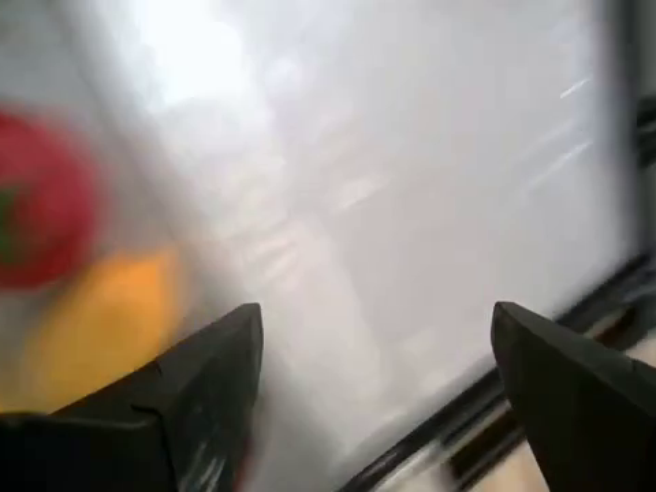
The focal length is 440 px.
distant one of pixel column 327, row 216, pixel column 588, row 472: pixel column 327, row 216
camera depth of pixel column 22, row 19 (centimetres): 19.5
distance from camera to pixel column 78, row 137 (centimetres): 21.2
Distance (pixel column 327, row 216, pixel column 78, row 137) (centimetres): 13.8
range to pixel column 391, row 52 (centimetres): 27.2
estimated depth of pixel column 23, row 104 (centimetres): 20.1
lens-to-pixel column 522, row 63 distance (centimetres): 31.6
